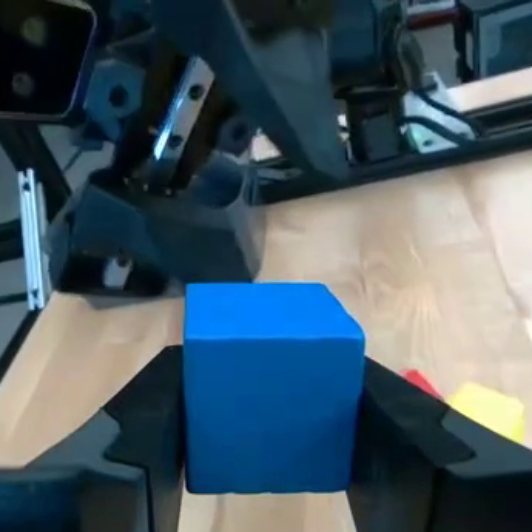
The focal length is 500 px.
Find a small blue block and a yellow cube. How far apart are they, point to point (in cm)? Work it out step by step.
Small blue block: at (273, 344), depth ≈ 7.8 cm
Yellow cube: at (484, 406), depth ≈ 25.2 cm
Offset across the image ≈ 14.0 cm
Depth offset = 25.2 − 7.8 = 17.4 cm
Total distance = √(offset across the image² + depth offset²) = √(14.0² + 17.4²) = 22.3 cm
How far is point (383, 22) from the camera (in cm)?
41.5
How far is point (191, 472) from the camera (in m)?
0.08
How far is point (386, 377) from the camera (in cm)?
8.7
